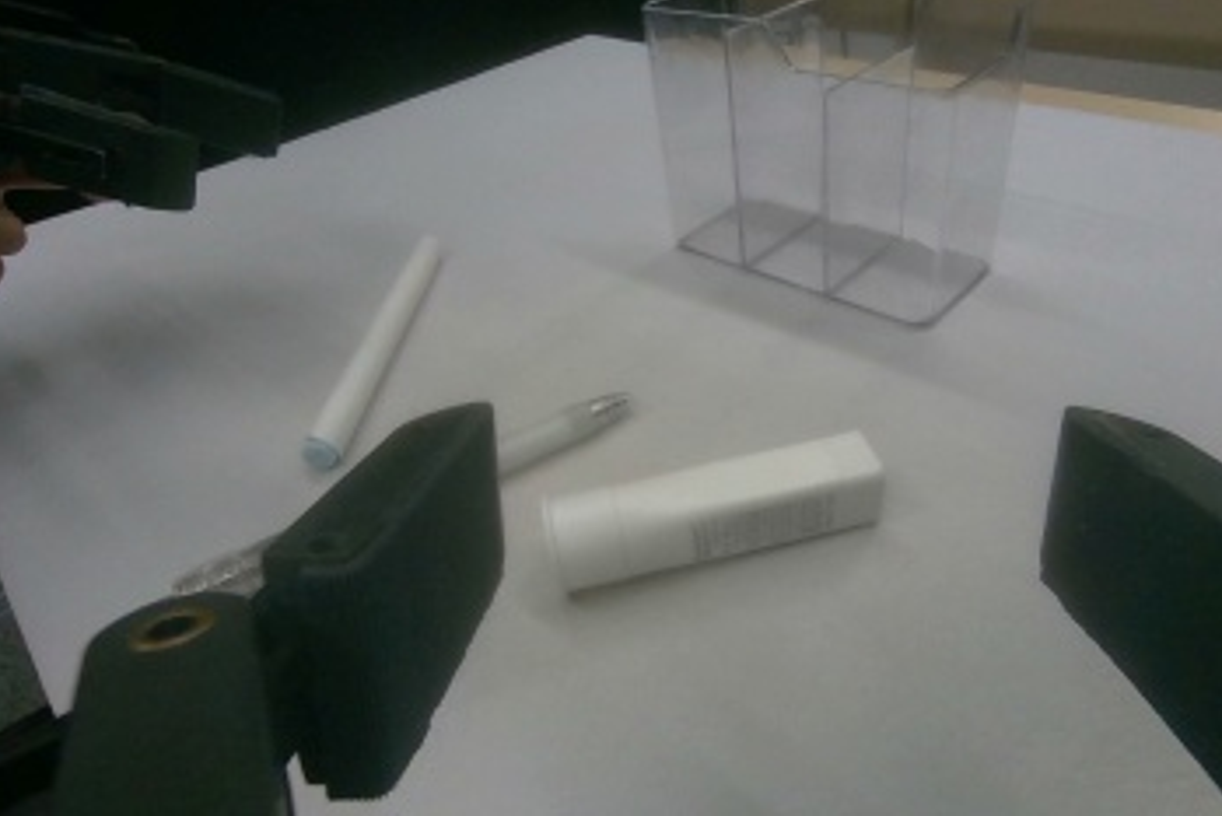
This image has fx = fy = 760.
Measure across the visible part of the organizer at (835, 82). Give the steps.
Actual span: about 13.4 cm
Opposite edges: (662, 127), (1007, 160)
Span in pixels = sqrt((1007 - 662)^2 + (160 - 127)^2) = 347 px
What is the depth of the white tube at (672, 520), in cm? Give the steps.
Actual span: about 8.5 cm
Opposite edges: (550, 547), (879, 476)
Span in pixels = sqrt((879 - 550)^2 + (547 - 476)^2) = 337 px
Depth = focal length * actual span / span in pixels = 760 * 8.5 / 337 = 19.2 cm
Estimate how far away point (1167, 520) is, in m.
0.079
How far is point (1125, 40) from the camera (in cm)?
147.0
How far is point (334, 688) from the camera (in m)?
0.062
